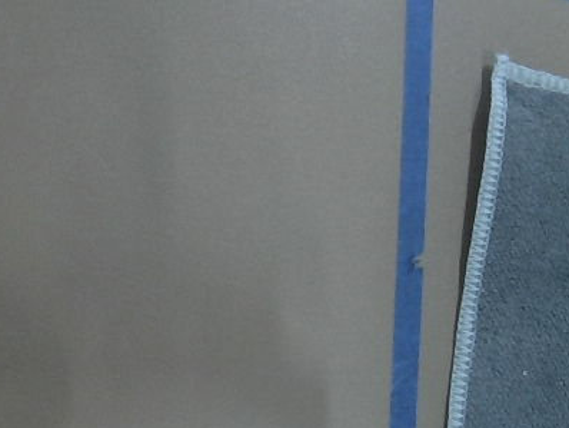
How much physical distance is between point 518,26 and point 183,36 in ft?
0.38

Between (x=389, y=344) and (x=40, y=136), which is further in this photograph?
(x=389, y=344)

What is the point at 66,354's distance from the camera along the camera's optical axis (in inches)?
7.43

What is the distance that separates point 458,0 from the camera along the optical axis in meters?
0.23

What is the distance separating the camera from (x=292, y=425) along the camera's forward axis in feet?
0.67

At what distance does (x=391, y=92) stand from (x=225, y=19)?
0.187 ft

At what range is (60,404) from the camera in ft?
0.61

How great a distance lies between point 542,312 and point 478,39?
0.320 ft

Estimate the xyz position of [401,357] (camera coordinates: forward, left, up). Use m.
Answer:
(0.214, -0.038, -0.047)

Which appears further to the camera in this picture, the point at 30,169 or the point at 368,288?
the point at 368,288

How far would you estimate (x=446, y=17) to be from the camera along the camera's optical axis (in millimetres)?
227

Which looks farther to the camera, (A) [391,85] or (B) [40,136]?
(A) [391,85]

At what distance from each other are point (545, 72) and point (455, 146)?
4.6cm

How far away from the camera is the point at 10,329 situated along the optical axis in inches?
7.31

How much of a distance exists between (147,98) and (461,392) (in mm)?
138

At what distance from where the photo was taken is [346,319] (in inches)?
8.26

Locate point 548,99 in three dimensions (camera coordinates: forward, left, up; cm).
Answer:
(23.2, -9.3, 4.1)

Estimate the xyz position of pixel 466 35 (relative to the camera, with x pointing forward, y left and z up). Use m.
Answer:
(0.228, -0.062, 0.061)

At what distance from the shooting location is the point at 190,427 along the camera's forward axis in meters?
0.20

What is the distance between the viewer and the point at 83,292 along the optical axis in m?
0.19

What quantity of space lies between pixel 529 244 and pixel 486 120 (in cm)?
4.5
